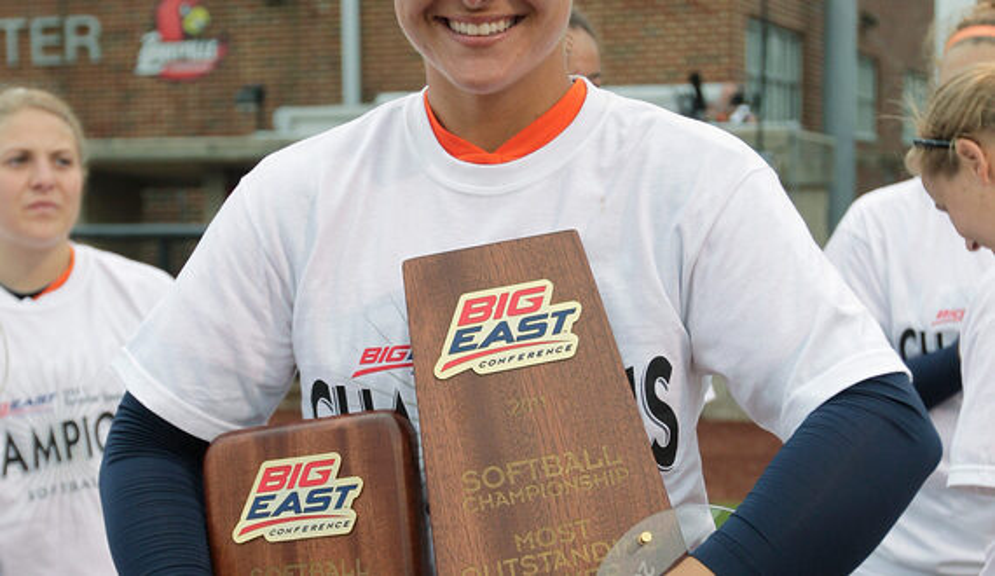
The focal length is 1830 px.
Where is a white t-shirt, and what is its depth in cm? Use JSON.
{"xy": [416, 199], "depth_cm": 148.9}
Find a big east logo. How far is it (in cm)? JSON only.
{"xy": [508, 330], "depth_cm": 141.4}
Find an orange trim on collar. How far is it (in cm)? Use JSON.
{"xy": [519, 140], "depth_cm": 149.3}
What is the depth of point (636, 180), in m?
1.45
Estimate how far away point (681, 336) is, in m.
1.43
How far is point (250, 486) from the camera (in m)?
1.47
